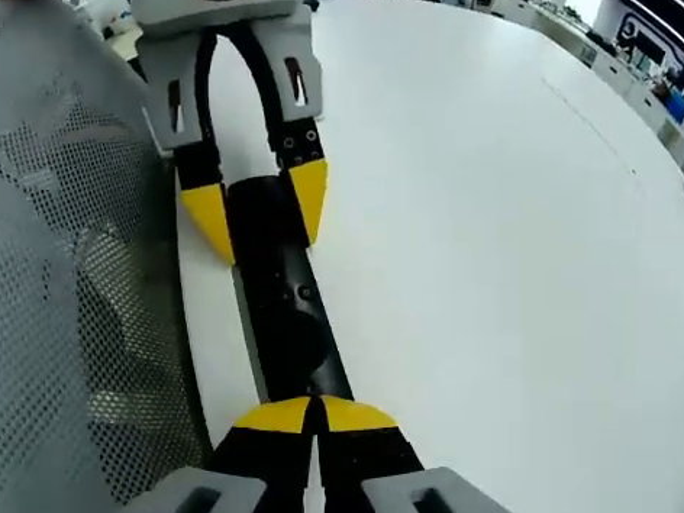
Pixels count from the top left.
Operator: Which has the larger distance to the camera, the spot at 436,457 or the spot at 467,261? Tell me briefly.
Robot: That's the spot at 467,261.
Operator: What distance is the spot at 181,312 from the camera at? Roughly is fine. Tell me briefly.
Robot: I'd say 0.16 metres.
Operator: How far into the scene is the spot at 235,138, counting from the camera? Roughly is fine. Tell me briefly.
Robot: Its depth is about 0.23 metres.
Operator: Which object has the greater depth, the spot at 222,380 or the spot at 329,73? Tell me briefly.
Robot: The spot at 329,73 is deeper.
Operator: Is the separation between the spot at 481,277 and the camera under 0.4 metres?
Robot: yes
